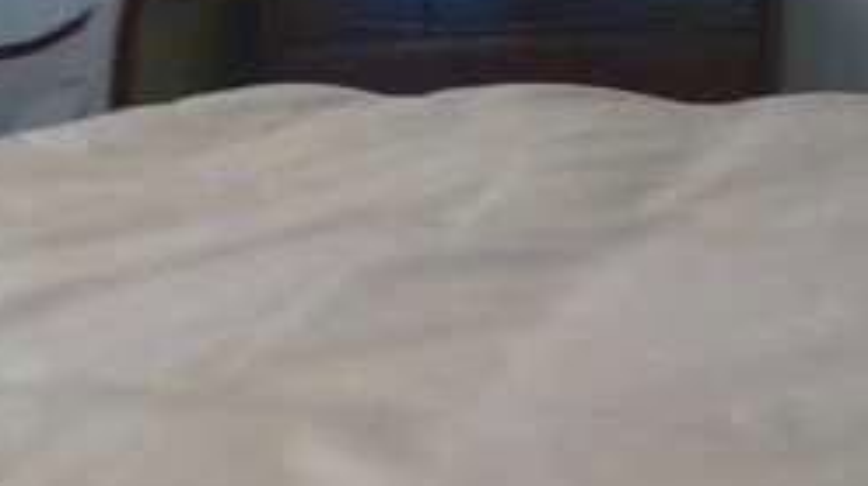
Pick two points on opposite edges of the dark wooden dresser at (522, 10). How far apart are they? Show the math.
Physical size: about 113.5 cm
Edge pixels: (253, 10), (778, 10)
Size in pixels = 778 - 253 = 525 px
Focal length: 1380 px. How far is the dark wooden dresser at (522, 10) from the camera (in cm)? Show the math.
Distance from the camera = focal length * physical size / size in pixels = 1380 * 113.5 / 525 = 298.3 cm
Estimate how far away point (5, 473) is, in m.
0.31
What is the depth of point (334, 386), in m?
0.39
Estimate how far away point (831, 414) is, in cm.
36.6
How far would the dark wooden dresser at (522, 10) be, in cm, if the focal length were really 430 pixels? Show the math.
Distance from the camera = focal length * physical size / size in pixels = 430 * 113.5 / 525 = 93.0 cm
